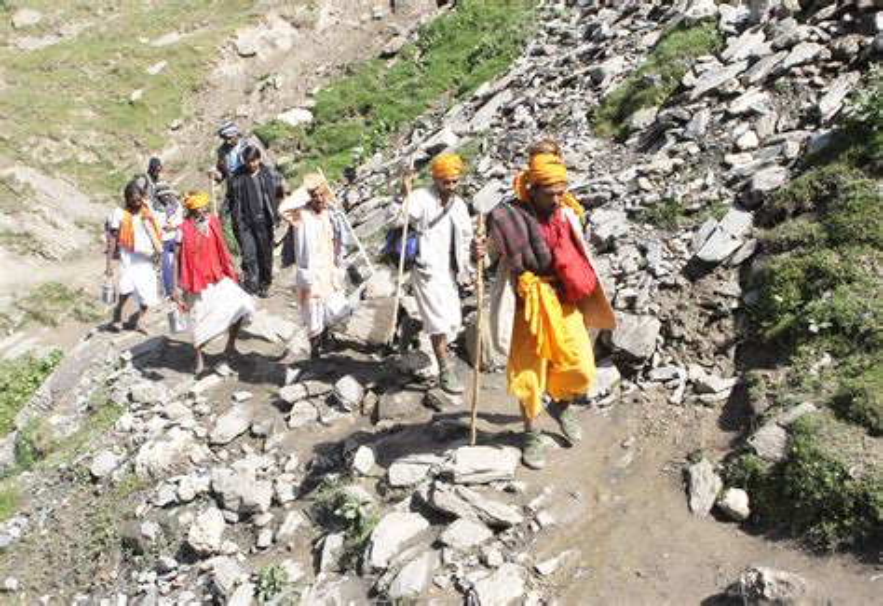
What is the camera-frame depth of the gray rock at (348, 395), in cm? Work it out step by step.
Edges: (339, 378), (360, 407)
Actual span parallel to the image plane ~ 32.7 cm
Apparent span = sqrt((360 - 339)**2 + (407 - 378)**2) = 36 px
Focal length ~ 890 px
Distance from the camera = focal length * actual span / apparent span = 890 * 32.7 / 36 = 808.4 cm
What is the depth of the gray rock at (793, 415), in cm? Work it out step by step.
Edges: (777, 424), (814, 403)
Actual span parallel to the image plane ~ 29.0 cm
Apparent span = sqrt((814 - 777)**2 + (424 - 403)**2) = 43 px
Distance from the camera = focal length * actual span / apparent span = 890 * 29.0 / 43 = 600.2 cm
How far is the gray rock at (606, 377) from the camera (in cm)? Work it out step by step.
Edges: (609, 360), (597, 398)
Actual span parallel to the image plane ~ 33.2 cm
Apparent span = sqrt((609 - 597)**2 + (398 - 360)**2) = 40 px
Distance from the camera = focal length * actual span / apparent span = 890 * 33.2 / 40 = 738.7 cm
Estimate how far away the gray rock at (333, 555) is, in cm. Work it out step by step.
Edges: (334, 532), (329, 572)
Actual span parallel to the image plane ~ 29.5 cm
Apparent span = sqrt((334 - 329)**2 + (572 - 532)**2) = 40 px
Distance from the camera = focal length * actual span / apparent span = 890 * 29.5 / 40 = 656.4 cm
